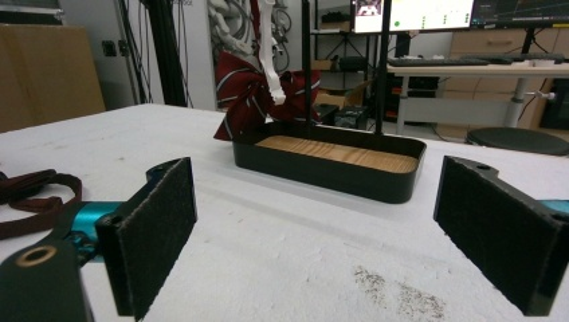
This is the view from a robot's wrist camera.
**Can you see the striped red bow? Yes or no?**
Yes

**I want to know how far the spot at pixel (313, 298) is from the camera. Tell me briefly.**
6.4 inches.

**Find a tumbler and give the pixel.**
The camera can't see the tumbler from here.

